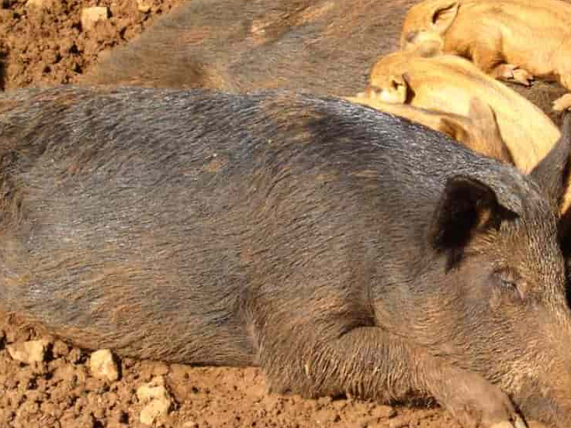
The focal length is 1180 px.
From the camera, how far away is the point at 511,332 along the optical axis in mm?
4170

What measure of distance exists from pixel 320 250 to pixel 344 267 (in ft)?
0.38

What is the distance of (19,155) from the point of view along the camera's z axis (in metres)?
4.70

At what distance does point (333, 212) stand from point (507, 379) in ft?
2.88

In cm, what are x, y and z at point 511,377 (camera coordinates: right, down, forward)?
(81, 59, 419)

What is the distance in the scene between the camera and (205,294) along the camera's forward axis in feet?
14.7

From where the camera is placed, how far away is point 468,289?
4187 millimetres

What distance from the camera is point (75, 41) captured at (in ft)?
21.6

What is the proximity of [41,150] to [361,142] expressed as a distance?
4.18ft

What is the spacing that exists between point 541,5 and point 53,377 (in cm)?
265

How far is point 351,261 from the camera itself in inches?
168

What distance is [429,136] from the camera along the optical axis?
4473mm

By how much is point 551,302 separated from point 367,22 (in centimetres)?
216

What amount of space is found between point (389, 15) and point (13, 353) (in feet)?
8.13

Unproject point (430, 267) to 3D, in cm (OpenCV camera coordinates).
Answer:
(52, 19, 420)

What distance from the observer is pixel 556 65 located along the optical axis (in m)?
5.09

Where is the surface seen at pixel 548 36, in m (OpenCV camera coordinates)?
(1.15, -0.78, 5.11)

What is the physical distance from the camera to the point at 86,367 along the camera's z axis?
467 cm
